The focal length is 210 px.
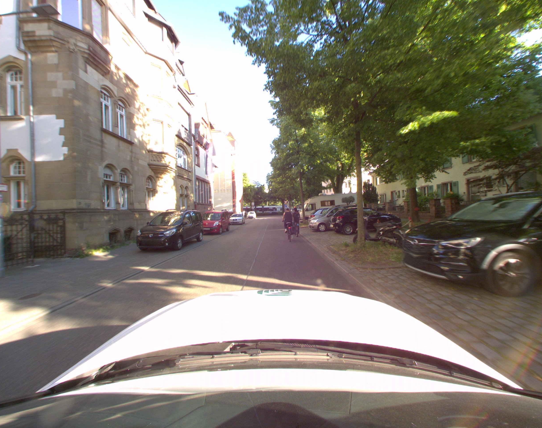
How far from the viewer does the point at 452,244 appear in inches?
144

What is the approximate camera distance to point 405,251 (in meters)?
4.38

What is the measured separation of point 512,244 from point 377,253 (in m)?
3.29

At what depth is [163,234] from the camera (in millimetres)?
8929

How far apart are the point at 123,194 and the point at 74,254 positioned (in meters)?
4.17

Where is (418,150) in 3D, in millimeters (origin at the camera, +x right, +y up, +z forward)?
(4889, 2078, 7038)

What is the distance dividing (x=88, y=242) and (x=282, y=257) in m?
7.86

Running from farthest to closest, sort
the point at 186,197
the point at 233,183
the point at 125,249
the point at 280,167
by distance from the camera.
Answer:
the point at 233,183, the point at 186,197, the point at 280,167, the point at 125,249

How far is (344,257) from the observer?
657 cm

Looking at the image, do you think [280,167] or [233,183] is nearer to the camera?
[280,167]

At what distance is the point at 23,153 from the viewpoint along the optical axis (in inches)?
325

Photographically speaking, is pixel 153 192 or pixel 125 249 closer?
pixel 125 249

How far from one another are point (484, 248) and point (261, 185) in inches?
2612

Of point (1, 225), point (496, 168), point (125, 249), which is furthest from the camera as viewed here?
point (496, 168)

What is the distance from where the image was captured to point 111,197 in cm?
1044

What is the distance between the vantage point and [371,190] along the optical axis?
93.2 ft

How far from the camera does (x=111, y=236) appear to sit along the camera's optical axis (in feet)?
32.8

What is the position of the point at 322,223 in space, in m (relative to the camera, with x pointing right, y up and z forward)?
(3.45, -0.64, 14.49)

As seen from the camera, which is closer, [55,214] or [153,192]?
[55,214]

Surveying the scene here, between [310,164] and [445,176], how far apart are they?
1322 centimetres

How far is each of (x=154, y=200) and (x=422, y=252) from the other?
47.1ft

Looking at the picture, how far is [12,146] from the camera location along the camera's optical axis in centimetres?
827

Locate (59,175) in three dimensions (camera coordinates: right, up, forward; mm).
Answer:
(-8160, 1482, 8260)
